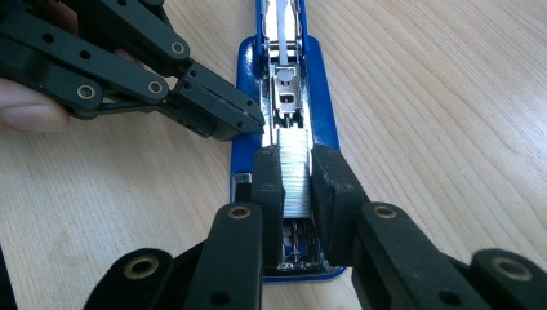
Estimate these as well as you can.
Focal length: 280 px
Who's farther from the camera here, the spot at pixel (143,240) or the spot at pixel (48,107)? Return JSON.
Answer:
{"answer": "spot at pixel (143,240)"}
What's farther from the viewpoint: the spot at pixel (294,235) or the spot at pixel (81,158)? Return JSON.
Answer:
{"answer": "spot at pixel (81,158)"}
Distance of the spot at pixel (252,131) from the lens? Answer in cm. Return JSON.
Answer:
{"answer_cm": 12.3}
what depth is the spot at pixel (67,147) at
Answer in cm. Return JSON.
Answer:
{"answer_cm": 15.3}
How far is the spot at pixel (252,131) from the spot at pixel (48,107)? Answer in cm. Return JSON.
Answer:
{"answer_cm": 7.2}
